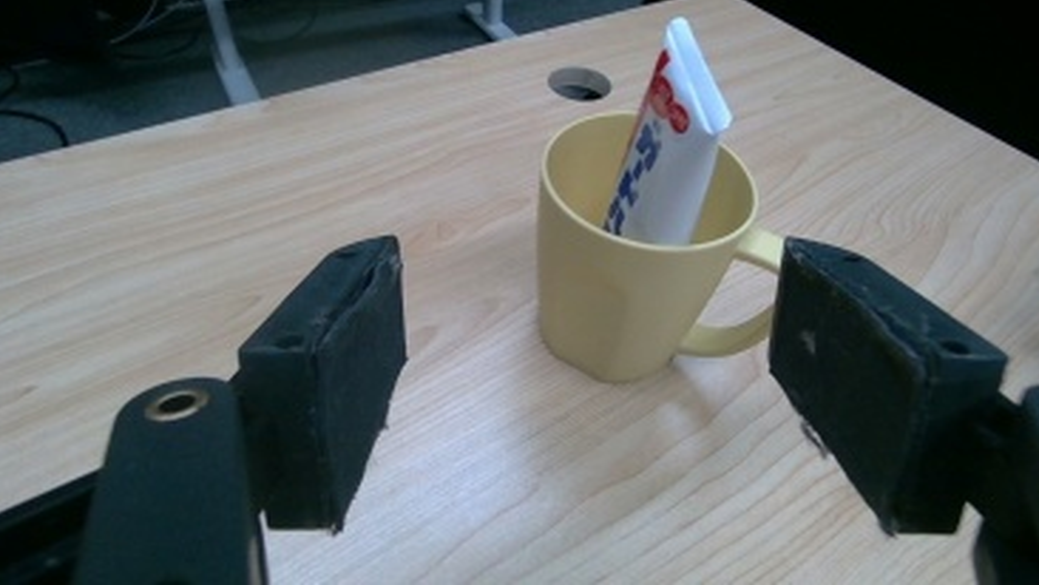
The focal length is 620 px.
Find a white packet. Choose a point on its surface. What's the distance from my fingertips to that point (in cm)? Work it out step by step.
Where the fingertips would meet: pixel (583, 285), depth ≈ 11.4 cm
White packet: pixel (682, 123), depth ≈ 18.9 cm
Ahead = object depth - fingertip depth = 18.9 - 11.4 = 7.5 cm
Right of the fingertips ≈ 3.7 cm
Down from the fingertips ≈ -4.5 cm
Distance = sqrt(ahead^2 + right^2 + down^2) = sqrt(7.5^2 + 3.7^2 + (-4.5)^2) = 9.5 cm
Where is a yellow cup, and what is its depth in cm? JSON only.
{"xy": [625, 288], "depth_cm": 23.6}
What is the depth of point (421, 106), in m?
0.443
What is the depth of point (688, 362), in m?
0.307
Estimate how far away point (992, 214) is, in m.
0.411
